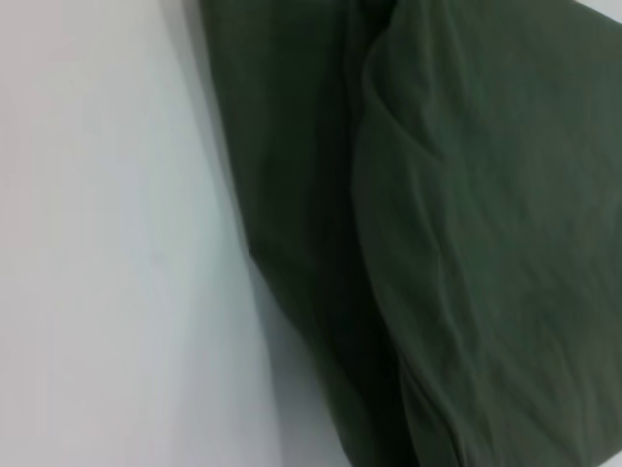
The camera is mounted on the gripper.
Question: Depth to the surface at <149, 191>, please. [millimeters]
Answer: 200 millimeters.

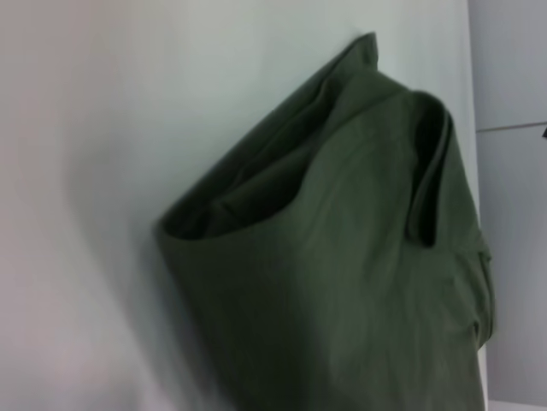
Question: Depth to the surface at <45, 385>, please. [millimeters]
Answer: 133 millimeters.

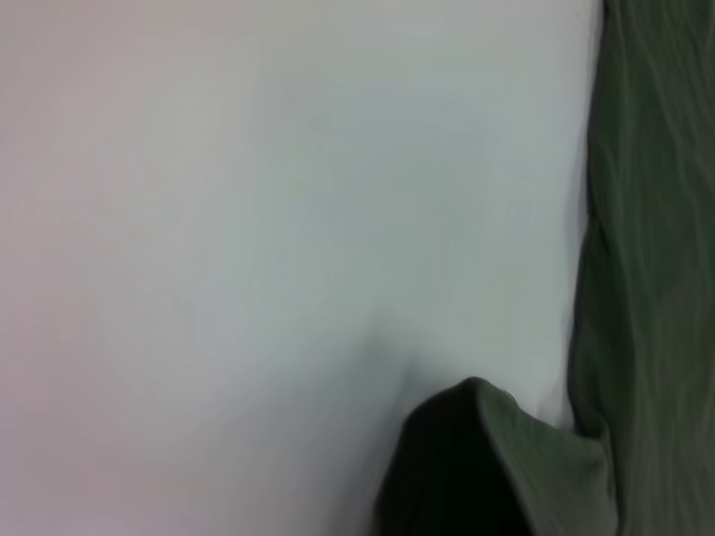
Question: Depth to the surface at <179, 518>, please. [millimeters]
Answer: 170 millimeters.

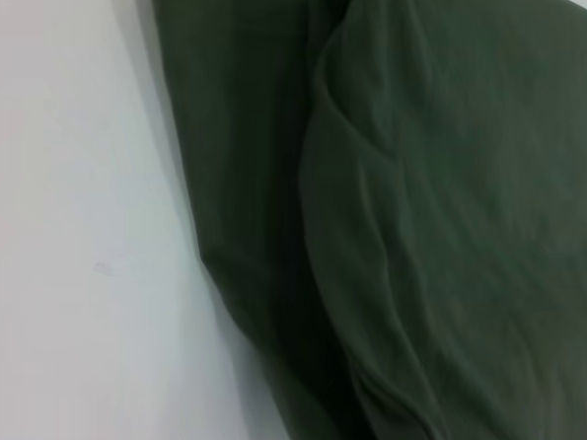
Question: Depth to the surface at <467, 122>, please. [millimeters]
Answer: 300 millimeters.

